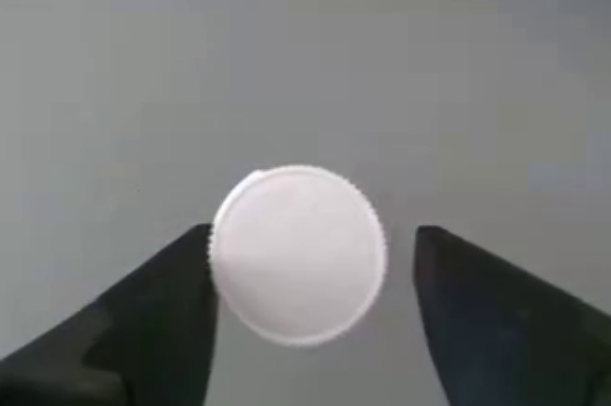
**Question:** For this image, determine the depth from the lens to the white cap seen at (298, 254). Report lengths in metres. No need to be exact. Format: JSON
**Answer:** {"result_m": 0.09}

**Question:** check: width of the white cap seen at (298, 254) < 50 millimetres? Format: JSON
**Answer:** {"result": true}

